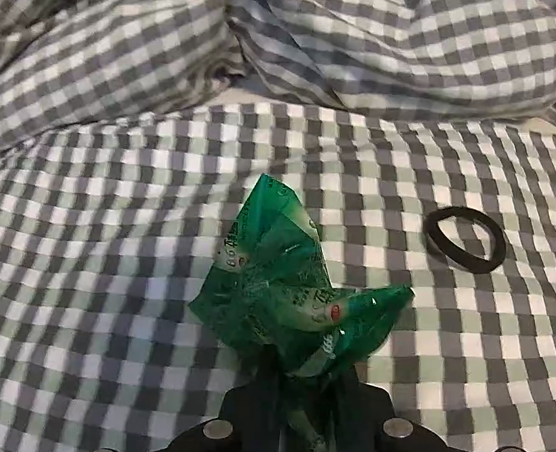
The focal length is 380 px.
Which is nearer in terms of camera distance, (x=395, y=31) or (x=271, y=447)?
(x=271, y=447)

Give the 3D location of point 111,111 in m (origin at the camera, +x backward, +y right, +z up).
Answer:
(-0.226, -0.109, 0.076)

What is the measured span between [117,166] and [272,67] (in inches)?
4.64

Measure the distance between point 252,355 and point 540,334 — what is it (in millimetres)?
120

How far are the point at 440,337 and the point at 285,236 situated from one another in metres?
0.07

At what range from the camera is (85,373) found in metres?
0.13

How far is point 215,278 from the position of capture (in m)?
0.13

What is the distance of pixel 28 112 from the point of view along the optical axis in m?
0.21

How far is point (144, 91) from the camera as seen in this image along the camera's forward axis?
223mm

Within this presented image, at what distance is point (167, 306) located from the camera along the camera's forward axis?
15.3 cm

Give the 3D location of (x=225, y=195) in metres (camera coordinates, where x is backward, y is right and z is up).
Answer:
(-0.189, -0.026, 0.015)

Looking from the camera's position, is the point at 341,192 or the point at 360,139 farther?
the point at 360,139

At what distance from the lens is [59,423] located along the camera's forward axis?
115mm

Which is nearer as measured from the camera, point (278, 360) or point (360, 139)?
point (278, 360)

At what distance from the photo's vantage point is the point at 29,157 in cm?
20.9

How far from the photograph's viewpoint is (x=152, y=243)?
0.17 metres

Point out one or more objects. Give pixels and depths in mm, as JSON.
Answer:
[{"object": "crumpled green wrapper", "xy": [294, 288], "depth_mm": 110}]

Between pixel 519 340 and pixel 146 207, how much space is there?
18.6 cm
